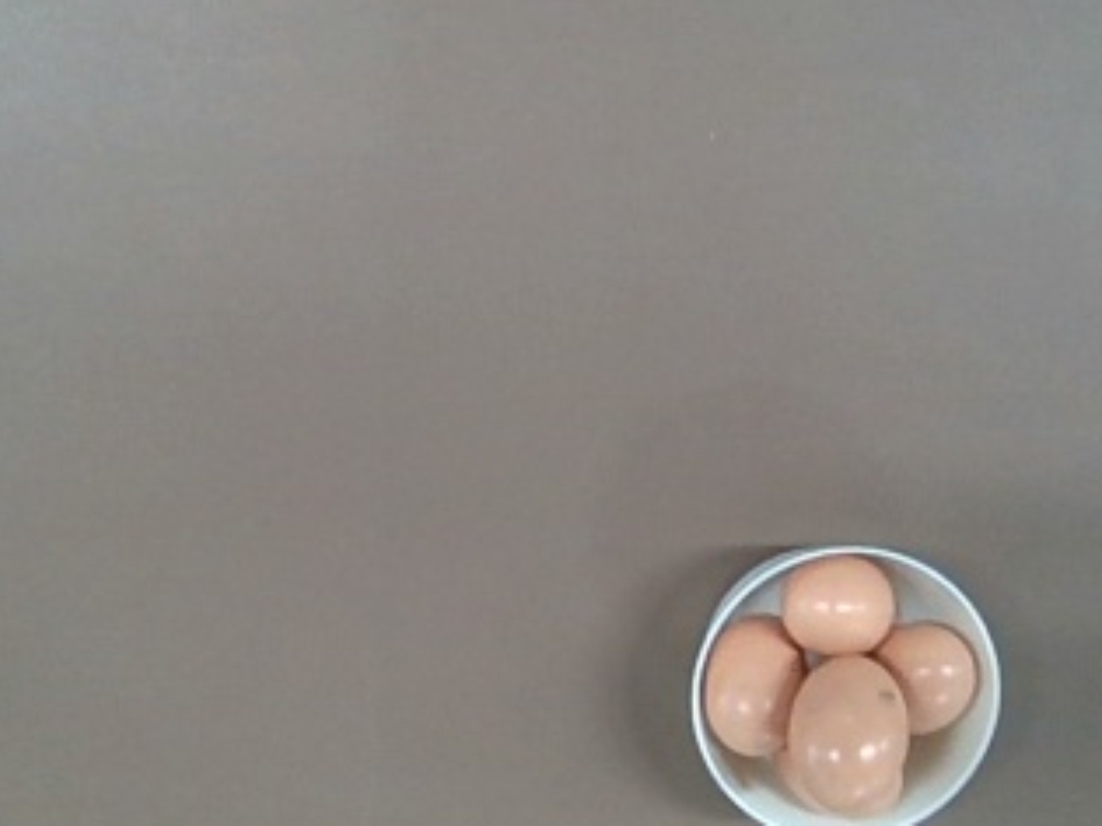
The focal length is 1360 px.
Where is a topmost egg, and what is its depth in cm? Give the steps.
Position in the image: (837, 607)
Edges: (781, 605), (893, 605)
Size in the image = 893 - 781 = 112 px
Physical size ≈ 4.3 cm
Depth = focal length × physical size / size in the image = 1360 × 4.3 / 112 = 52.2 cm
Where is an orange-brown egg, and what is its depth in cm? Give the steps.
Position in the image: (750, 677)
Edges: (734, 749), (769, 617)
Size in the image = √((769 - 734)² + (749 - 617)²) = 137 px
Physical size ≈ 5.2 cm
Depth = focal length × physical size / size in the image = 1360 × 5.2 / 137 = 51.6 cm
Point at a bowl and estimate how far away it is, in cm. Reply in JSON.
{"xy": [946, 757], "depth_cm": 52.8}
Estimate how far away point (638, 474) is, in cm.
55.3
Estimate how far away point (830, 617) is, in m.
0.510
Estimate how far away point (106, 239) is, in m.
0.540
